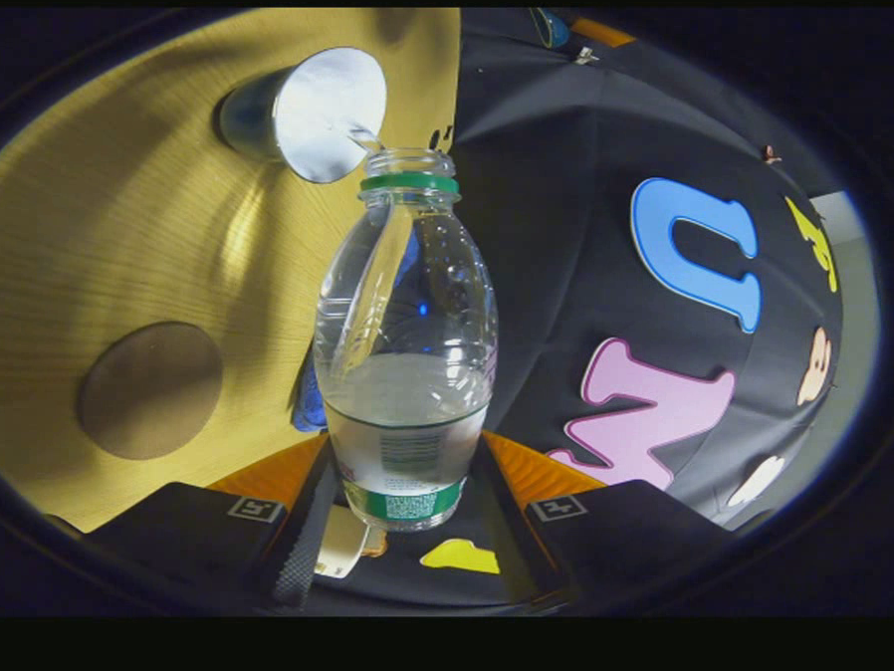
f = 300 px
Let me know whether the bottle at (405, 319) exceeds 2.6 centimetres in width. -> yes
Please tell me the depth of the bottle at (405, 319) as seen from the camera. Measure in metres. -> 0.090
